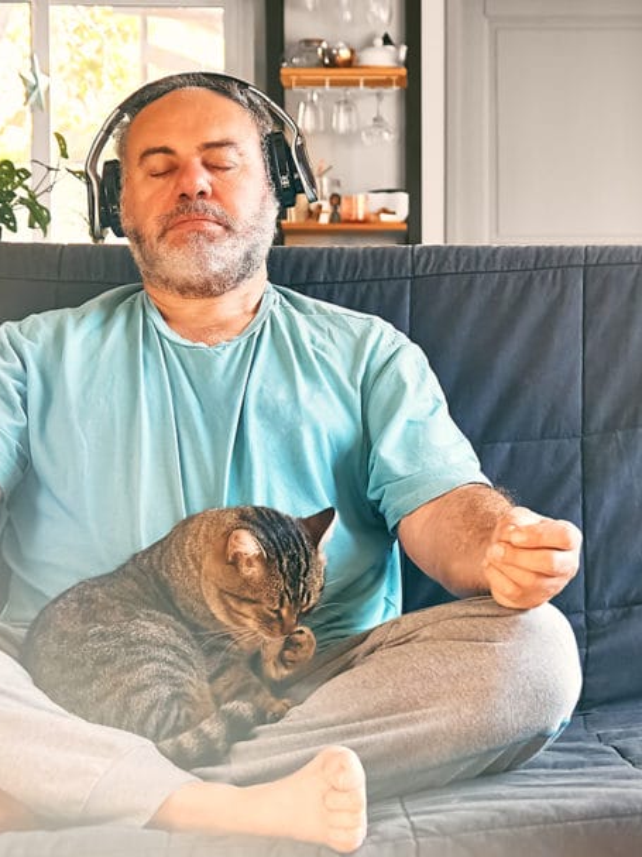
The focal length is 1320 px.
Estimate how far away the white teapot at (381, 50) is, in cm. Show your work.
Edges: (356, 51), (406, 51)
Real span ≈ 20.6 cm
Apparent span = 406 − 356 = 50 px
Distance from the camera = focal length × real span / apparent span = 1320 × 20.6 / 50 = 543.8 cm
